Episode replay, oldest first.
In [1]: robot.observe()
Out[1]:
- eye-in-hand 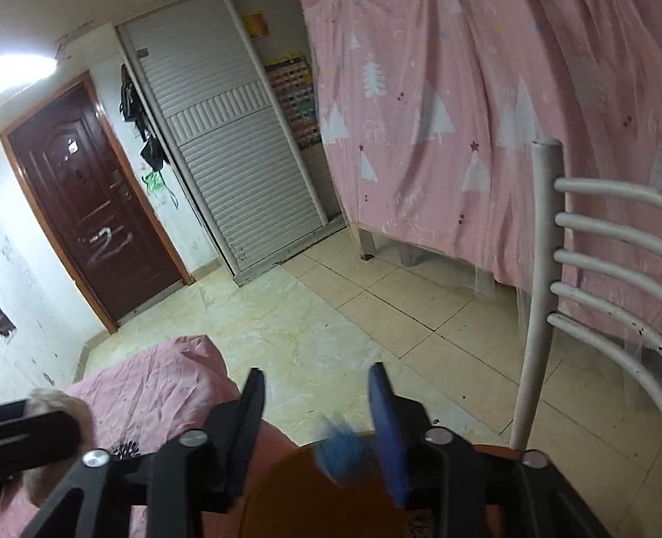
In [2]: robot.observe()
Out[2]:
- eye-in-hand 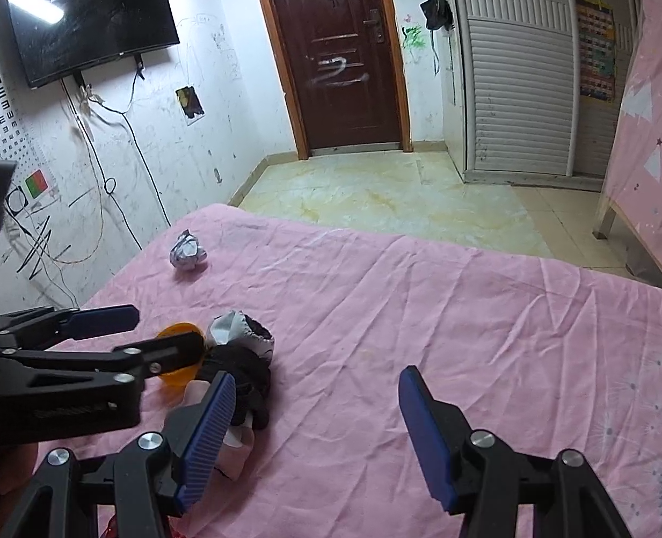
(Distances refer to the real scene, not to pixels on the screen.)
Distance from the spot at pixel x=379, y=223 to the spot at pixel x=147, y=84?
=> 1.37 metres
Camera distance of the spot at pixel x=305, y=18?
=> 1.89 metres
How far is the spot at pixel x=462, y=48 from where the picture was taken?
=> 1.39 metres
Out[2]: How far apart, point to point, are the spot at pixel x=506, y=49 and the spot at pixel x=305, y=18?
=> 1.40 metres
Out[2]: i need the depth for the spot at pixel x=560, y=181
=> 1.74 metres
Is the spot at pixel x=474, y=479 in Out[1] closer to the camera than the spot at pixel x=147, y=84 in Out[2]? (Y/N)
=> Y
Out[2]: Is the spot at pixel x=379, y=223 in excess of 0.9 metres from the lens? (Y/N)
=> Y
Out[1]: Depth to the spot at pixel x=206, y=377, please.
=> 0.27 metres
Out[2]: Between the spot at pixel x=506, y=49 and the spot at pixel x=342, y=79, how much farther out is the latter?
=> 0.86 metres
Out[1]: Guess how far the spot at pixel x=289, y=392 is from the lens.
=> 1.25 metres
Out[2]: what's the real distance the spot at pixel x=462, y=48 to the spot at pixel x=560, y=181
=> 1.05 metres
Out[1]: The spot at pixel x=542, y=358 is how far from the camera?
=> 0.32 metres
